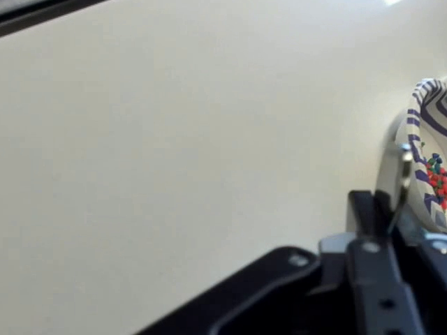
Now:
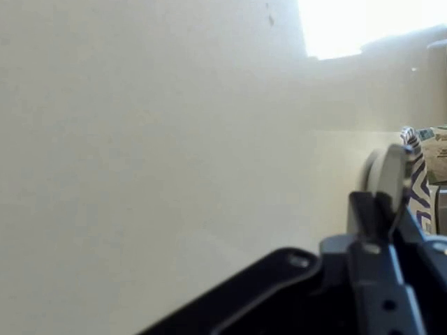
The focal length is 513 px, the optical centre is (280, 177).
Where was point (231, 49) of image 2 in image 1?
[154, 92]
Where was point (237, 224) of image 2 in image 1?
[208, 257]
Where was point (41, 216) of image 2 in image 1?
out of view
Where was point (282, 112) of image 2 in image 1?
[245, 125]
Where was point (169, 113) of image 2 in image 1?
[85, 185]
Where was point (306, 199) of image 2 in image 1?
[304, 199]
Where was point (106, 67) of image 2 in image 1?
out of view
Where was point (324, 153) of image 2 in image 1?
[320, 144]
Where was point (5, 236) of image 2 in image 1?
out of view
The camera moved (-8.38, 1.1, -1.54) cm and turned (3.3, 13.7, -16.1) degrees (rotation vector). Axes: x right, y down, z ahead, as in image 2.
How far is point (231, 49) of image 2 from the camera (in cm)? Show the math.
Same point in image 1: (154, 92)
Lens distortion: small
With the camera's turn undone = (154, 92) rotated by (-3.3, -13.7, 16.1) degrees = (45, 64)
Disparity in x = 45 - 231 = -186 px
Pixels from centre = 45 - 280 = -235 px
Depth = (focal length * move right - pixels from centre * move ahead) / disparity = (513 * (-8.38) - (-235) * (-1.54)) / (-186) = (-4298.94 - 361.9) / (-186) = -4660.84 / (-186) = 25.1 cm
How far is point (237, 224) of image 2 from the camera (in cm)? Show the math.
Same point in image 1: (208, 257)
Lens distortion: small
With the camera's turn undone = (208, 257) rotated by (-3.3, -13.7, 16.1) degrees = (50, 251)
Disparity in x = 50 - 237 = -187 px
Pixels from centre = 50 - 280 = -230 px
Depth = (focal length * move right - pixels from centre * move ahead) / disparity = (513 * (-8.38) - (-230) * (-1.54)) / (-187) = (-4298.94 - 354.2) / (-187) = -4653.14 / (-187) = 24.9 cm
